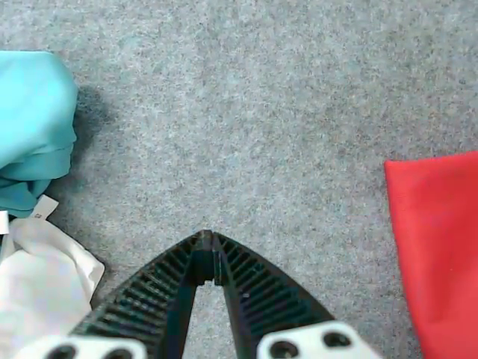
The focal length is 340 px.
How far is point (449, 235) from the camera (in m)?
0.22
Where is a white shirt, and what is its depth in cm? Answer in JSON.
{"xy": [33, 292], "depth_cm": 19.6}
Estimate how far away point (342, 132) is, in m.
0.23
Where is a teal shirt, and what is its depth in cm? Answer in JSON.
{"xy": [30, 120], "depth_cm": 18.7}
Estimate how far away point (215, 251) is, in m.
0.12
